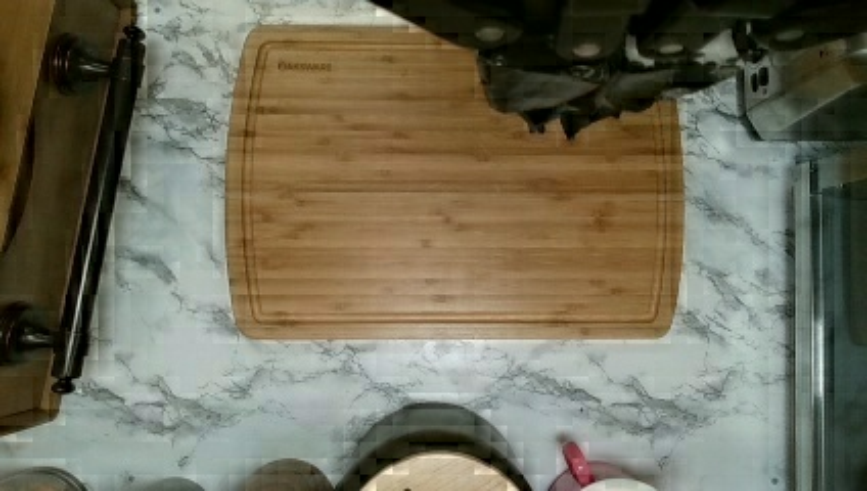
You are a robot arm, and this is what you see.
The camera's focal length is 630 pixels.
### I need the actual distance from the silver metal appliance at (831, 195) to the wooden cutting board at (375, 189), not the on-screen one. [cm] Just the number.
40.1

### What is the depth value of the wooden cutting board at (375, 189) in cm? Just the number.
58.1

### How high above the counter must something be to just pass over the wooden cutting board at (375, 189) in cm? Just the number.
2.2

